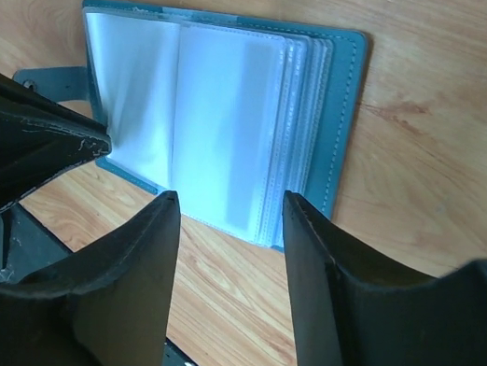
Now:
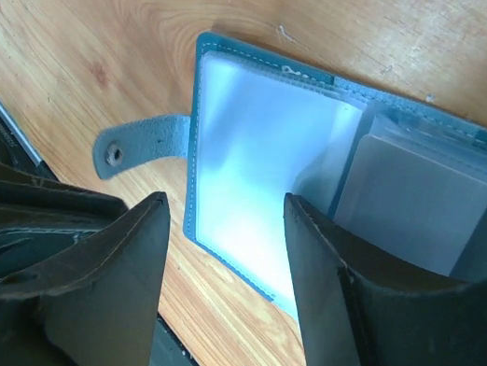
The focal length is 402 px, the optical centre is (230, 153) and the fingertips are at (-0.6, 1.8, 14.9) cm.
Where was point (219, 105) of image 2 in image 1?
[105, 49]
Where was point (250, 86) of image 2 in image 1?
[119, 26]
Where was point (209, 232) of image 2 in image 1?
[111, 156]
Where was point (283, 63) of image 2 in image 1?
[133, 6]
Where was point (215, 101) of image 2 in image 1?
[101, 46]
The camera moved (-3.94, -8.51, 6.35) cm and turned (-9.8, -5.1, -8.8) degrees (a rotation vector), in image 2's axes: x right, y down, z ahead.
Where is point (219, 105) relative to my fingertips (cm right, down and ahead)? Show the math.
Match in image 1: (105, 49)
Lens distortion: small
Corrected for the turn = (105, 49) rotated by (9.8, 5.1, 8.8) degrees = (160, -41)
Shift in y = -41 - 105 = -146 px
Pixels from centre = -41 - 153 = -194 px
Depth = (focal length * move down - pixels from centre * move ahead) / shift = (402 * (-8.51) - (-194) * 6.35) / (-146) = (-3421.02 - (-1231.9)) / (-146) = -2189.12 / (-146) = 15.0 cm
Right of the camera = (x - centre x) * depth / focal length = (219 - 230) * 15.0 / 402 = -0.4 cm
Down from the camera = (y - centre y) * depth / focal length = (105 - 153) * 15.0 / 402 = -1.8 cm
Offset = (right, down, depth) - fingertips = (-0.4, -1.8, 15.0) - (-0.6, 1.8, 14.9) = (0.2, -3.6, 0.1) cm
Between the fingers? no
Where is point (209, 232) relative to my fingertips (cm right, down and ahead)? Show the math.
Match in image 1: (111, 156)
Lens distortion: small
Corrected for the turn = (111, 156) rotated by (9.8, 5.1, 8.8) degrees = (153, 72)
Shift in y = 72 - 232 = -160 px
Pixels from centre = 72 - 153 = -81 px
Depth = (focal length * move down - pixels from centre * move ahead) / shift = (402 * (-8.51) - (-81) * 6.35) / (-160) = (-3421.02 - (-514.35)) / (-160) = -2906.67 / (-160) = 18.2 cm
Right of the camera = (x - centre x) * depth / focal length = (209 - 230) * 18.2 / 402 = -1.0 cm
Down from the camera = (y - centre y) * depth / focal length = (232 - 153) * 18.2 / 402 = 3.6 cm
Offset = (right, down, depth) - fingertips = (-1.0, 3.6, 18.2) - (-0.6, 1.8, 14.9) = (-0.4, 1.8, 3.3) cm
Between the fingers? no
